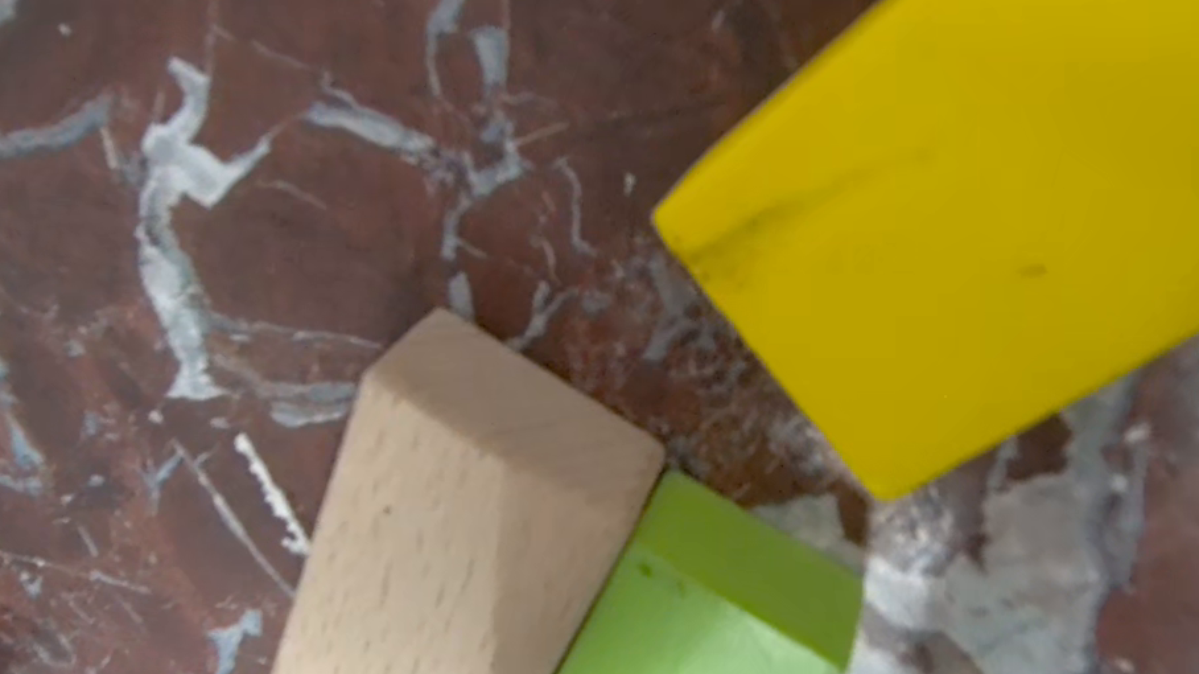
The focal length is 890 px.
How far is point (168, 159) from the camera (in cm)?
9.9
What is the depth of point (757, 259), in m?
0.069
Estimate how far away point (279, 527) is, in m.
0.119
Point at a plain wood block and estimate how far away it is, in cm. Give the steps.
Pixel: (493, 480)
Endpoints: (321, 513), (567, 646)
Size in the image = sqrt((567 - 321)**2 + (646 - 513)**2) = 280 px
Physical size ~ 2.9 cm
Distance = focal length * physical size / size in the image = 890 * 2.9 / 280 = 9.2 cm
